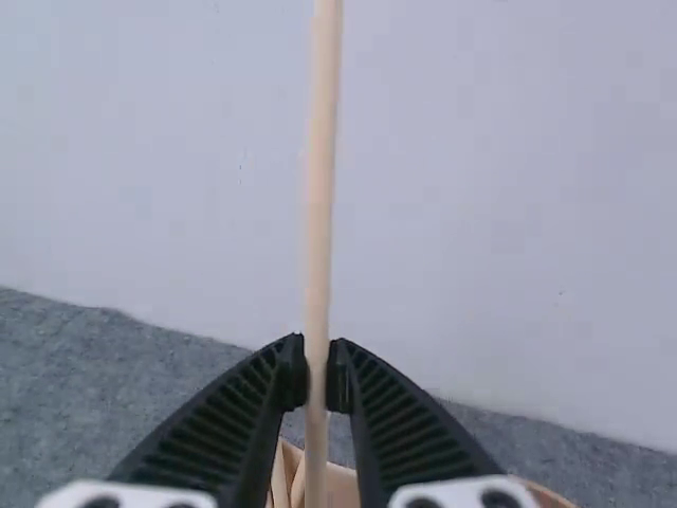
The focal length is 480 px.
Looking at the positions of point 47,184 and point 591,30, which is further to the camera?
point 47,184

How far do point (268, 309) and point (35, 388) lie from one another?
0.20 m

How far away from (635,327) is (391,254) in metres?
0.20

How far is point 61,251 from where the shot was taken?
475 mm

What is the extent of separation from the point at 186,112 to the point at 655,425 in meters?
0.48

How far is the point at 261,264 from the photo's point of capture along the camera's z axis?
0.43m

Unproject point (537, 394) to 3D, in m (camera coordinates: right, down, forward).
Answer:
(0.172, 0.127, 0.435)

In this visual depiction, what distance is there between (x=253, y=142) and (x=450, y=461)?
1.069 ft

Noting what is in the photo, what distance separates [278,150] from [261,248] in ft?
0.31

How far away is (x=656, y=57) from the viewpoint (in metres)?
0.29

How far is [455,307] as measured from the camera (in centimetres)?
40.9

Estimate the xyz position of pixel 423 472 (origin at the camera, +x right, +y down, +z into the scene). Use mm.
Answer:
(13, 38, 83)

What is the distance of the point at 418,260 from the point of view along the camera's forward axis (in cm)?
39.4

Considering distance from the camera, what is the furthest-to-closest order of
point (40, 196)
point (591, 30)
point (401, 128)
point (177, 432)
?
point (40, 196), point (401, 128), point (591, 30), point (177, 432)

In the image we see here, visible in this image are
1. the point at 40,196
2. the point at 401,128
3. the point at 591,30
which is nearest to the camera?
the point at 591,30

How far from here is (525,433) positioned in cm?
42.6

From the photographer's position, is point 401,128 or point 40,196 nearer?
point 401,128

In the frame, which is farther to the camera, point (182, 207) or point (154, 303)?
point (154, 303)

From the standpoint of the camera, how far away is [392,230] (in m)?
0.39

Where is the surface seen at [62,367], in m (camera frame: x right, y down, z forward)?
(-0.255, 0.101, 0.428)

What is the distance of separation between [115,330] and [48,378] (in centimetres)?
7.5

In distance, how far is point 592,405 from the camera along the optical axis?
16.85 inches

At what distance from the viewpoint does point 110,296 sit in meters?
0.49
